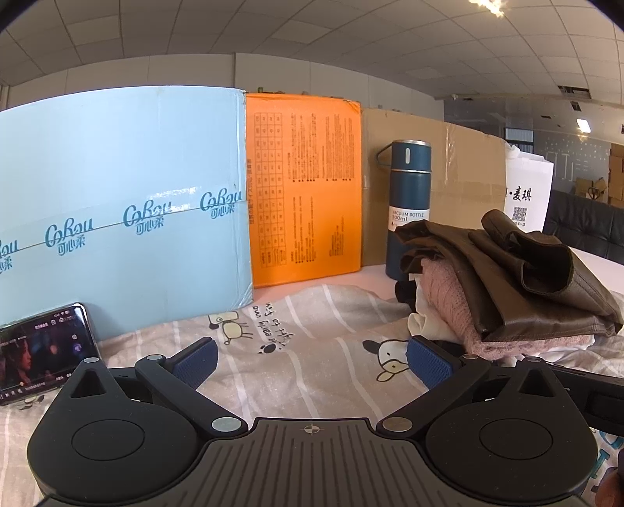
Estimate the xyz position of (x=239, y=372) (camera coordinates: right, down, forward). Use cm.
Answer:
(-5.6, 8.0, 20.8)

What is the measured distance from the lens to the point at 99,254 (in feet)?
0.750

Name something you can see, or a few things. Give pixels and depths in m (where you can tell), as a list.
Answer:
- brown leather garment [518,280]: 0.200 m
- blue vacuum bottle [408,206]: 0.415 m
- phone [43,350]
- orange box [304,187]: 0.414 m
- light blue box [124,206]: 0.238 m
- pink knit [448,304]: 0.238 m

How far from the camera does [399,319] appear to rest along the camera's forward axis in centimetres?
29.8

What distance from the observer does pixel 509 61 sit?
2.409 m

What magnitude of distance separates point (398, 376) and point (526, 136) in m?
6.699

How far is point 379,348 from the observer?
0.833 ft

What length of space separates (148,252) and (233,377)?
16.0 centimetres

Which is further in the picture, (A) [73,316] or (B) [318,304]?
(B) [318,304]

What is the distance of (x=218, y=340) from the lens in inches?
11.08

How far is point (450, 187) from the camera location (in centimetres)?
51.6

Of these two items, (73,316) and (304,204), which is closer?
(73,316)

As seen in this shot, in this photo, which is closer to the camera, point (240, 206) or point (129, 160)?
point (129, 160)

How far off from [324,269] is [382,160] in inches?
8.02

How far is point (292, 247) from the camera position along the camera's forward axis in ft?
1.431

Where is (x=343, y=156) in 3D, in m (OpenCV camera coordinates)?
(0.046, -0.170, 0.421)

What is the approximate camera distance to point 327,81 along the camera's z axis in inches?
149.83

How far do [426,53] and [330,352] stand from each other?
426.7 centimetres
